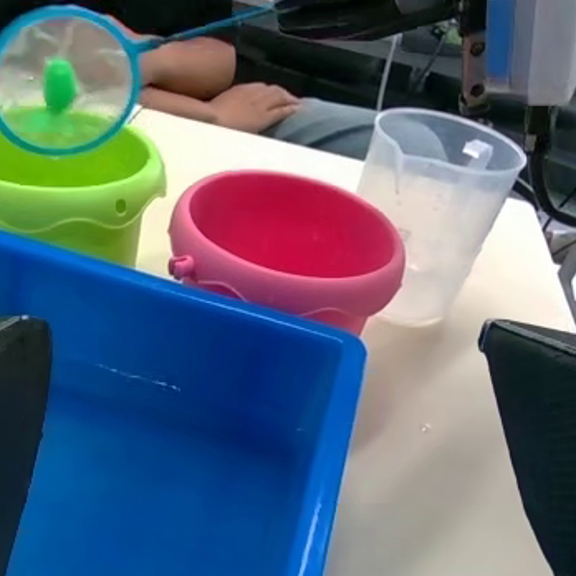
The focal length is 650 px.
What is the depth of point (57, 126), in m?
0.320
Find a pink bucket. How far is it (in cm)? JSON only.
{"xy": [295, 245], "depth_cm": 37.7}
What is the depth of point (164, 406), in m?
0.307
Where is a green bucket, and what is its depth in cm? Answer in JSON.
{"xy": [83, 201], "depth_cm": 31.0}
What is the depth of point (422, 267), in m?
0.407
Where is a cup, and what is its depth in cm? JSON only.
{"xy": [439, 176], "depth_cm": 36.4}
